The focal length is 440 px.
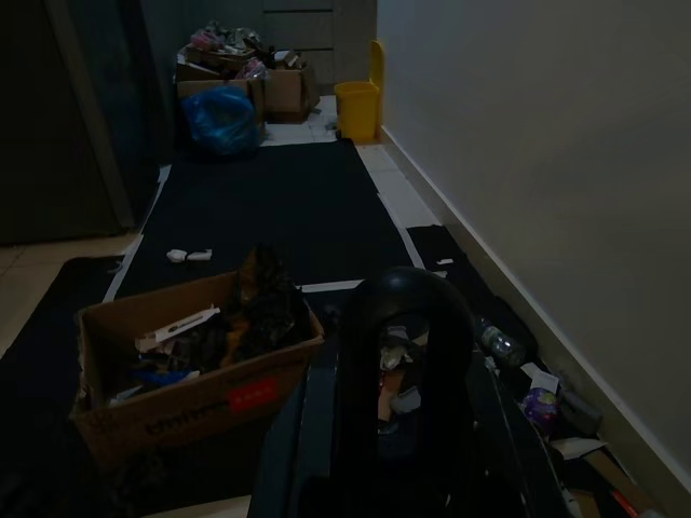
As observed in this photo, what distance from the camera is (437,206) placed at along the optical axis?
5.310ft

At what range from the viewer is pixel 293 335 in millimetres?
874

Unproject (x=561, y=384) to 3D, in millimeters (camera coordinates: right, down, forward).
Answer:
(463, 283, 945)

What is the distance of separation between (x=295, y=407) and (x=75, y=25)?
1.491m

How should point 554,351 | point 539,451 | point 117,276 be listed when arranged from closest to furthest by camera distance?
point 539,451 < point 554,351 < point 117,276

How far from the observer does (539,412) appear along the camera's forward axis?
83.2cm

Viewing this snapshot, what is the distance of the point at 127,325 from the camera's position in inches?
38.61

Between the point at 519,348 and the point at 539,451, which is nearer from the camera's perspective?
the point at 539,451

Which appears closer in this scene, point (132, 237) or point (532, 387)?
point (532, 387)

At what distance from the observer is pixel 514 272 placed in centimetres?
115.2

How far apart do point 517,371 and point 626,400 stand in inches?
9.08

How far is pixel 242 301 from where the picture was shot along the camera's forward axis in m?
0.979

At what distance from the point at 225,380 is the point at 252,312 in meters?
0.167

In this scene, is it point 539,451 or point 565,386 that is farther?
point 565,386

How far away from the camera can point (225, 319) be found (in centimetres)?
98.2

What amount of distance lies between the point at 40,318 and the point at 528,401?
1218mm

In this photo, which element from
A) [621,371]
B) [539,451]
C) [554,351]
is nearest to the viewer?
[539,451]

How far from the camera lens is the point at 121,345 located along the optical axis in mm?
989

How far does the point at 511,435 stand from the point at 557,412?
2.946 ft

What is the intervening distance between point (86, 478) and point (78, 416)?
17.0 cm

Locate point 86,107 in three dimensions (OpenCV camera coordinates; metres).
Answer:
(-0.765, -0.431, 1.284)

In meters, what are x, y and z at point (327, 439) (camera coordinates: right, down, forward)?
(-0.003, 0.029, 0.068)

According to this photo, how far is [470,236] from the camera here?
1.374 metres
